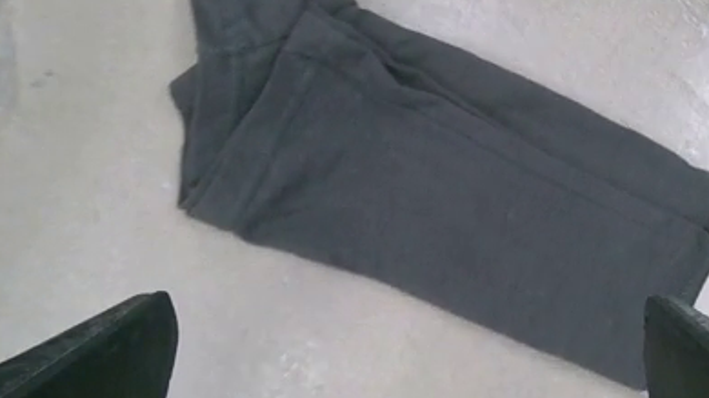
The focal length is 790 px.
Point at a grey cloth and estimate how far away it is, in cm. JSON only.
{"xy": [384, 159], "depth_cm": 29.7}
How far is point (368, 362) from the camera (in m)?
0.31
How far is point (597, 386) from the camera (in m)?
0.31
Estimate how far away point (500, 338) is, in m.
0.31
